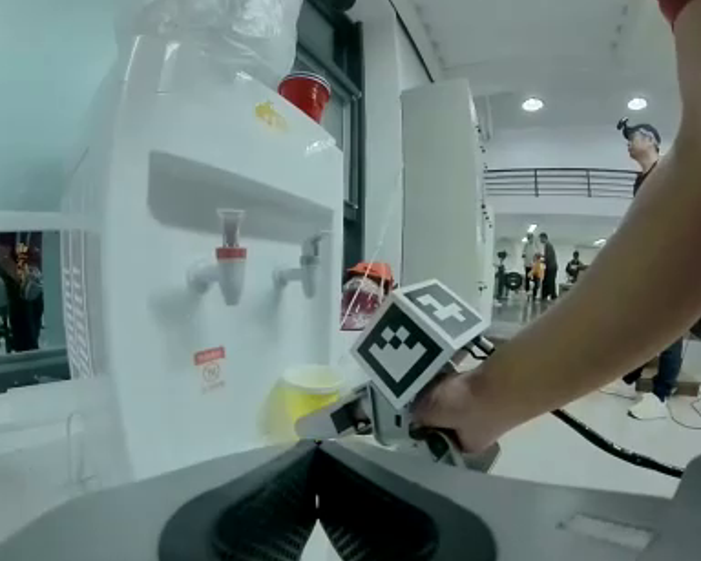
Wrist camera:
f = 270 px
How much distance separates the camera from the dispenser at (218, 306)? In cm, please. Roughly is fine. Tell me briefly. I'd say 23 cm.
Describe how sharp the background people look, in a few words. Small and rather blurry.
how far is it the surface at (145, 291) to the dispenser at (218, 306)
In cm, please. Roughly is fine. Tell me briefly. Just about 7 cm.
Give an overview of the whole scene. A white water dispenser with two taps stands on the left, with a red cup on top and a yellow cup lower down. A person's arm reaches in from the right, gripping a device with a black-and-white patterned cube on it. Behind them is a bright, white-walled indoor space with a railing and several people.
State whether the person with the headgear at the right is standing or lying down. The person is standing.
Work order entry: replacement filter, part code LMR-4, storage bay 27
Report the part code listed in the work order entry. The part code is LMR-4.
